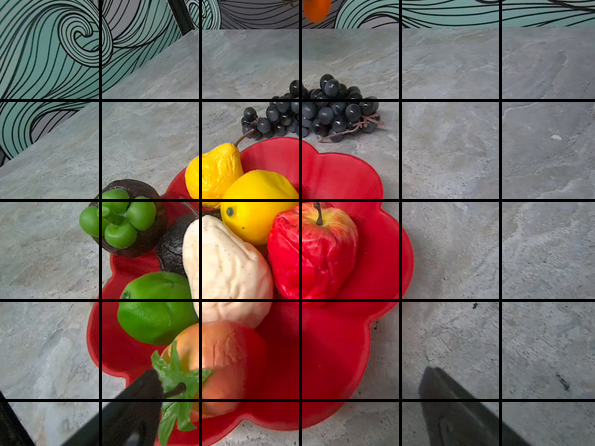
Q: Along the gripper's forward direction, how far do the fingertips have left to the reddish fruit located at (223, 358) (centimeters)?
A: 4.1 cm.
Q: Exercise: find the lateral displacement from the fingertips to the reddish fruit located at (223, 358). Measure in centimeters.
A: 3.5 cm left.
